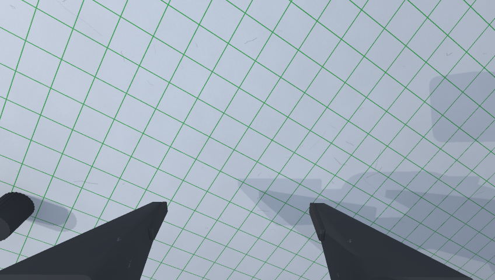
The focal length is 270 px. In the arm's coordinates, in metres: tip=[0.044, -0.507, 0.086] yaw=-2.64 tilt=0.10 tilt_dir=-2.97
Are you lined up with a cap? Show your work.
Cap: pixel (13, 212)
Spot straight below the gripper: (233, 162)
Error right in the picture ≈ -0.125 m
Error up in the picture ≈ -0.019 m
Picture right, in the arm's axes = (cos(yaw), sin(yaw)) = (cos(-2.64), sin(-2.64)) = (-0.877, -0.481)
Picture up, in the arm's axes = (-sin(yaw), cos(yaw)) = (0.481, -0.877)
Move = error right × picture right + error up × picture up = -0.125 × (-0.877, -0.481) + (-0.019) × (0.481, -0.877) = (0.100, 0.077) m
Target = tip + move = (0.044, -0.507) + (0.100, 0.077) = (0.144, -0.430) m
Length of the move = √(0.100² + 0.077²) = 0.126 m
Lined up (within 0.02 m)? 0.126 ≥ 0.02, so no
